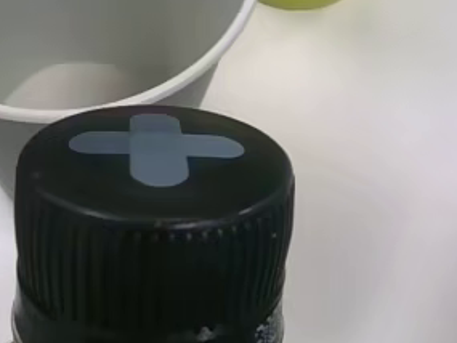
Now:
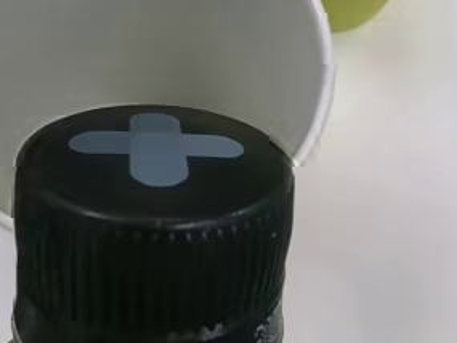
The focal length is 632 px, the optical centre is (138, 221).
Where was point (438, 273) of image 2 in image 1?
[388, 243]
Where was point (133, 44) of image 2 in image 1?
out of view
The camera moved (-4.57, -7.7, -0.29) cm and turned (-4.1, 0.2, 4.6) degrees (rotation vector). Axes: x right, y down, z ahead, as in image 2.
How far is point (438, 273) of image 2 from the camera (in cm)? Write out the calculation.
In image 1: (388, 243)
Lens distortion: small
With the camera's turn undone = (388, 243) rotated by (4.1, -0.2, -4.6) degrees = (385, 178)
Parallax in y = 178 - 273 = -95 px
Pixels from centre = 178 - 221 = -43 px
Depth = (focal length * move down - pixels from centre * move ahead) / parallax = (632 * (-7.7) - (-43) * (-0.29)) / (-95) = (-4866.4 - 12.47) / (-95) = -4878.87 / (-95) = 51.4 cm
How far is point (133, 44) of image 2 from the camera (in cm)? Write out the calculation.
In image 1: out of view, so can't triangulate
Depth by eye ≈ 46.0 cm
